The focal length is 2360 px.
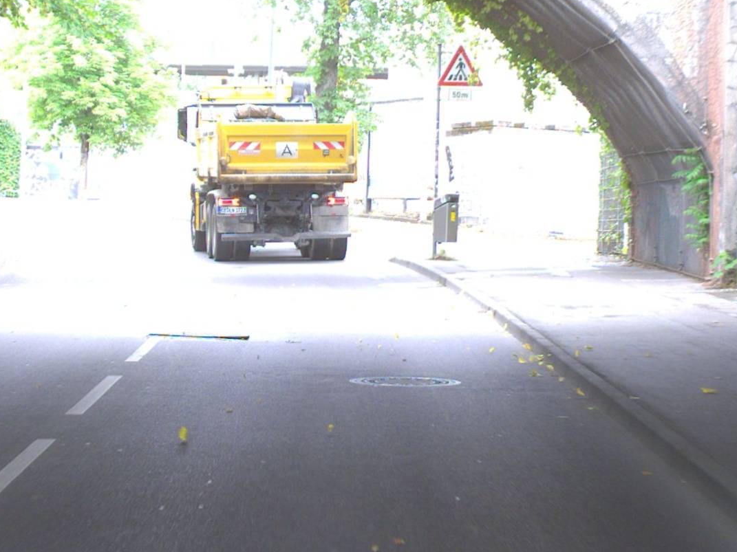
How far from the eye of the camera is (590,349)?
20418 millimetres

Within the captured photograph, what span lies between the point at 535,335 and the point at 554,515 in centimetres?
1273

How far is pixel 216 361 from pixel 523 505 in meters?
8.79

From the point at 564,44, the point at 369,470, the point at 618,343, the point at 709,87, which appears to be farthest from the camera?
the point at 564,44

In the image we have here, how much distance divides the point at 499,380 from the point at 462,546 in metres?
8.31

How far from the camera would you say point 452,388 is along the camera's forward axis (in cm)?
1773

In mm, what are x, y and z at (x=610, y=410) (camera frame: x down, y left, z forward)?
(919, -1659, 16187)

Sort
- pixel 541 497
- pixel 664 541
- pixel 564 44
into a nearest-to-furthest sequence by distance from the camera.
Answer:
pixel 664 541, pixel 541 497, pixel 564 44

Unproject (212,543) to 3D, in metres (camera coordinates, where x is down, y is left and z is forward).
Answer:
(1.14, 0.67, 10.12)

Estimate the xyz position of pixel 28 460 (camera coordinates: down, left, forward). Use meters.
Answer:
(1.01, 1.87, 13.02)

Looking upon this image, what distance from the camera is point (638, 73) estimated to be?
34518 millimetres

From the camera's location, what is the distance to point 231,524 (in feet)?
34.7

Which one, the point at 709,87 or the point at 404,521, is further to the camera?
the point at 709,87

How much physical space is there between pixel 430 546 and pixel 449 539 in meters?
0.13

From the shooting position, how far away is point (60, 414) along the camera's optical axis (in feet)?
50.9

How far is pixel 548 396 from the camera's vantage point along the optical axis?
17.1 meters

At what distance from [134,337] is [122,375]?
4.42 metres

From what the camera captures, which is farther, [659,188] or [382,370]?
[659,188]

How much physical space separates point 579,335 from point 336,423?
25.3ft

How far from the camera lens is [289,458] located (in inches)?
523

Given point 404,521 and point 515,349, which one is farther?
point 515,349

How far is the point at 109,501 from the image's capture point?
37.1 ft

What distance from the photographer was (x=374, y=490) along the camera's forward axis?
11874mm
